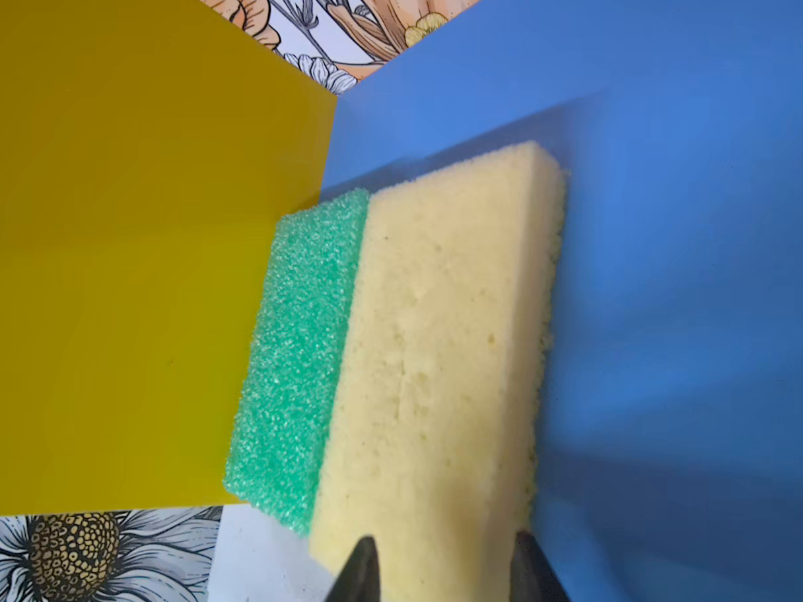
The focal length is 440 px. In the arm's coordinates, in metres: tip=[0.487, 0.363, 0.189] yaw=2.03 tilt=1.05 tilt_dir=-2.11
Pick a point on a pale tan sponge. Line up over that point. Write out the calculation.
Pale tan sponge: at (426, 478)
Going straight down, the gripper lands at: (463, 554)
Gap right in the image ≈ -0.011 m
Gap up in the image ≈ 0.016 m
Image right, in the arm's axes = (cos(yaw), sin(yaw)) = (cos(2.03), sin(2.03)) = (-0.443, 0.896)
Image up, in the arm's axes = (-sin(yaw), cos(yaw)) = (-0.896, -0.443)
Move = gap right × image right + gap up × image up = -0.011 × (-0.443, 0.896) + 0.016 × (-0.896, -0.443) = (-0.009, -0.017) m
Target = tip + move = (0.487, 0.363) + (-0.009, -0.017) = (0.478, 0.346) m
Length of the move = √((-0.009)² + (-0.017)²) = 0.019 m
Lined up already (within 0.02 m)? 0.019 < 0.02, so yes
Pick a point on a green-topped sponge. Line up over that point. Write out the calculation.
Green-topped sponge: at (304, 316)
Going straight down, the gripper lands at: (463, 554)
Gap right in the image ≈ -0.079 m
Gap up in the image ≈ 0.071 m
Image right, in the arm's axes = (cos(yaw), sin(yaw)) = (cos(2.03), sin(2.03)) = (-0.443, 0.896)
Image up, in the arm's axes = (-sin(yaw), cos(yaw)) = (-0.896, -0.443)
Move = gap right × image right + gap up × image up = -0.079 × (-0.443, 0.896) + 0.071 × (-0.896, -0.443) = (-0.029, -0.102) m
Target = tip + move = (0.487, 0.363) + (-0.029, -0.102) = (0.458, 0.261) m
Length of the move = √((-0.029)² + (-0.102)²) = 0.106 m
Lined up already (within 0.02 m)? 0.106 ≥ 0.02, so no
